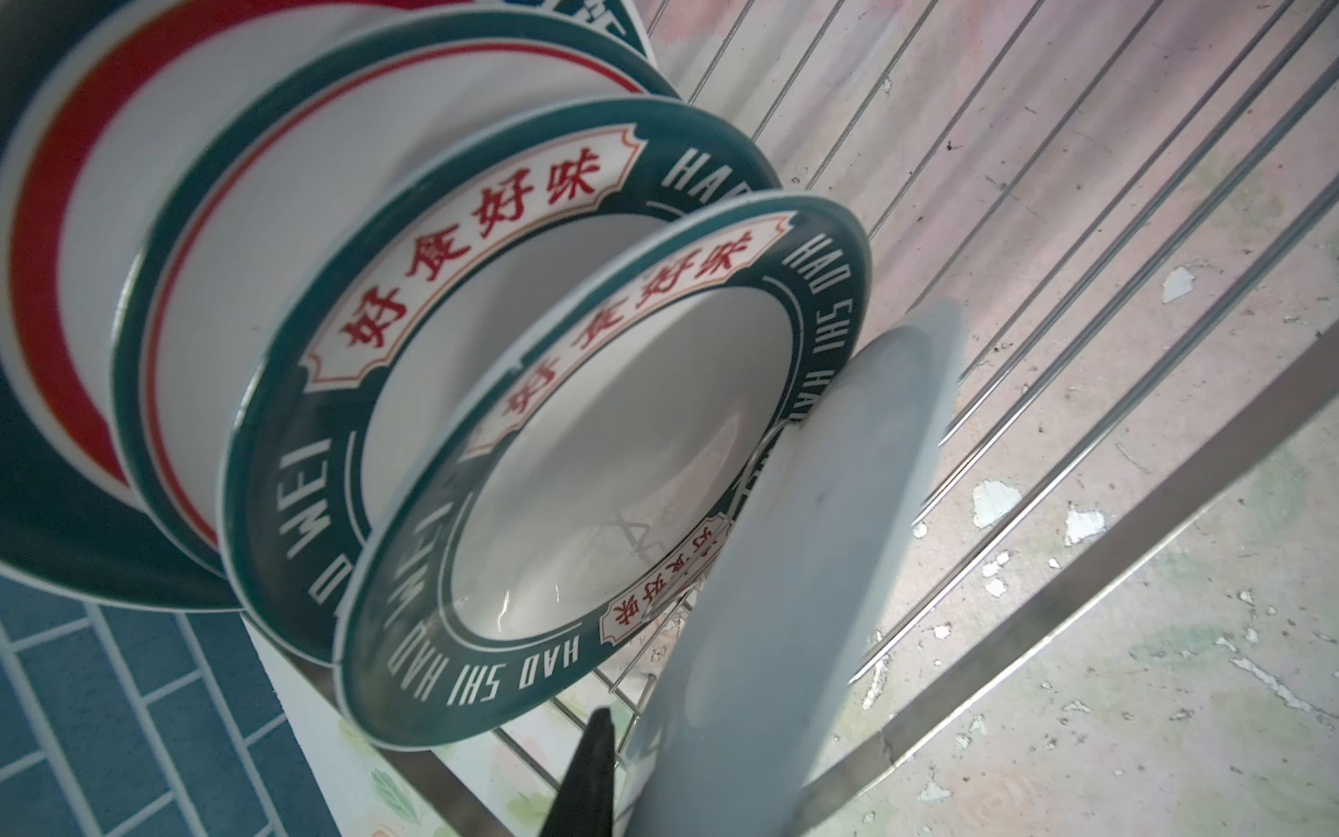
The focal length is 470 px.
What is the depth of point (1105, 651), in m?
0.209
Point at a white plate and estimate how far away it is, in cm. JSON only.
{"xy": [281, 187], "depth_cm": 8.8}
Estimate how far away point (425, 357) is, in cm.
10.1
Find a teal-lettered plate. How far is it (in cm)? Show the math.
Pixel: (499, 228)
Edge pixels: (227, 568), (667, 100)
Apparent span = √((667 − 227)² + (568 − 100)²) = 642 px
Actual span ≈ 12.1 cm
Distance = focal length × actual span / apparent span = 470 × 12.1 / 642 = 8.9 cm
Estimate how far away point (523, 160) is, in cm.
8.4
